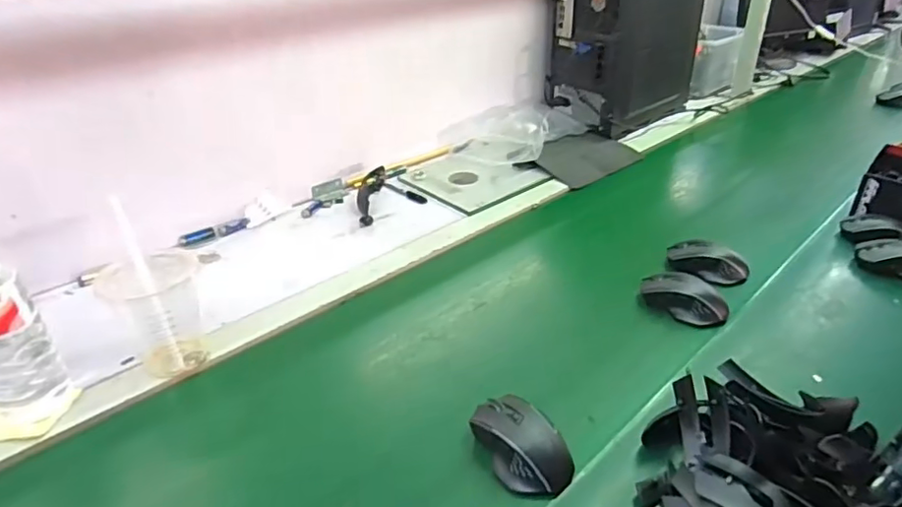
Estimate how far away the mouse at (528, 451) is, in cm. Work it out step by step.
Edge pixels: (497, 397), (552, 497)
True size ~ 11.3 cm
Apparent size = sqrt((552 - 497)**2 + (497 - 397)**2) = 114 px
Focal length ~ 570 px
Depth = focal length * true size / apparent size = 570 * 11.3 / 114 = 56.5 cm
